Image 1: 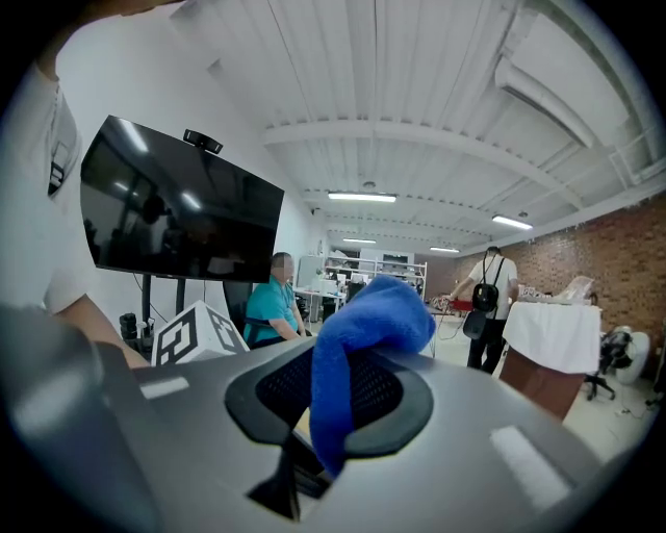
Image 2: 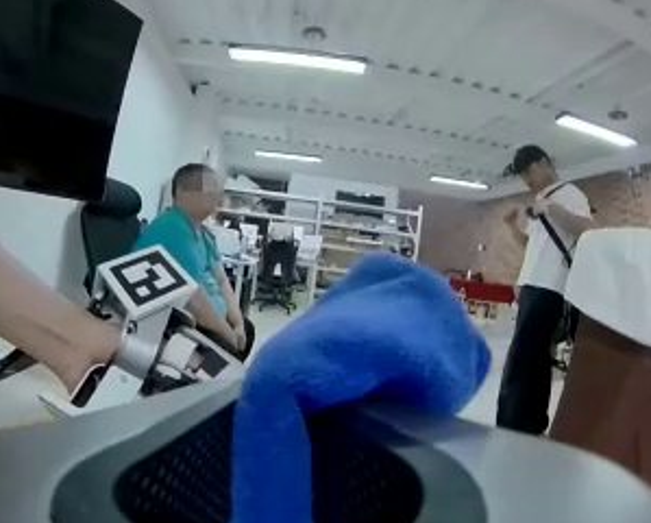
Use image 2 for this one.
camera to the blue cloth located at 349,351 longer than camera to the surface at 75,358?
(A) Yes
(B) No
(B)

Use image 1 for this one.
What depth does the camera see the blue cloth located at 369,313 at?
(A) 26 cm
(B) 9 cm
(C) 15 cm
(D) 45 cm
(B)

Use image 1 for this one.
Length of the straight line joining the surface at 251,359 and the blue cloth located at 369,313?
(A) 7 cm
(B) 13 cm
(A)

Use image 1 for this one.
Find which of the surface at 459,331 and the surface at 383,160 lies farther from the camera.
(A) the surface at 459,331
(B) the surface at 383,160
(A)

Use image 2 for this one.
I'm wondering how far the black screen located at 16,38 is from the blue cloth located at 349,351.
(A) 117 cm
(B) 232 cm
(A)

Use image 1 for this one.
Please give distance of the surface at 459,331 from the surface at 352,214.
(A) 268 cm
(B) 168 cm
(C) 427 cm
(C)

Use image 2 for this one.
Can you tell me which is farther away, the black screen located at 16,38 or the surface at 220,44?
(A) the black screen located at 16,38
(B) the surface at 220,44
(B)

